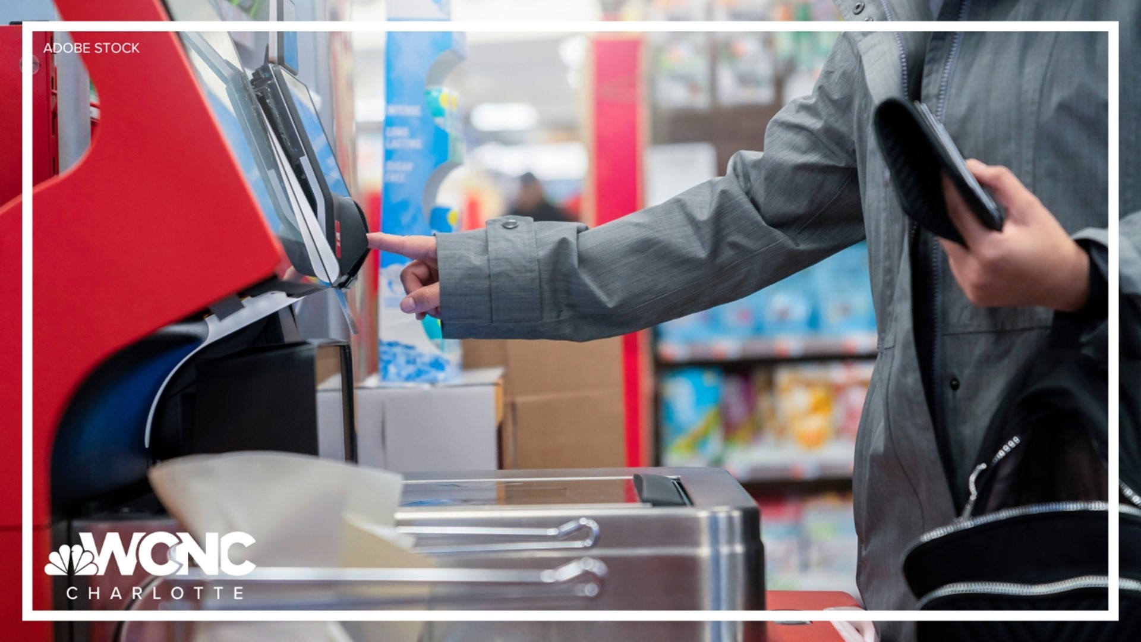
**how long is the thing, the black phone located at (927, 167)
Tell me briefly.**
About 0.5 feet, I think.

